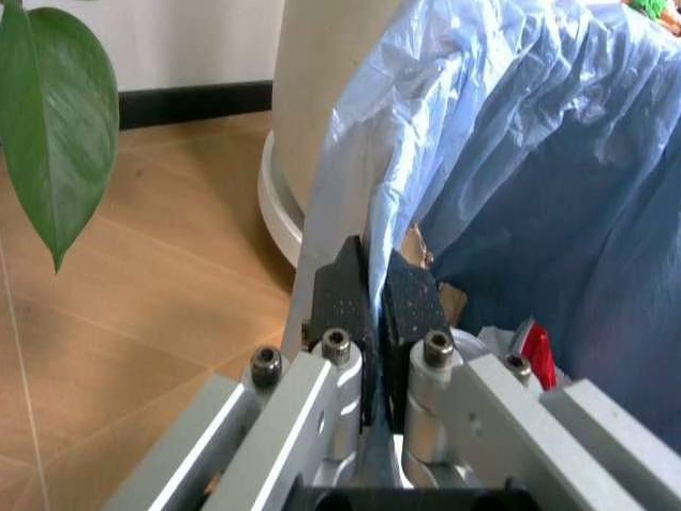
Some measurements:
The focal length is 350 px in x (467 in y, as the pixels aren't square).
the blue bag liner located at 513,160 observed depth (centimetres): 18.9
the spot at 237,78 or the spot at 109,296 farther away: spot at 237,78
viewer distance to the spot at 298,94 (centimetres): 43.9
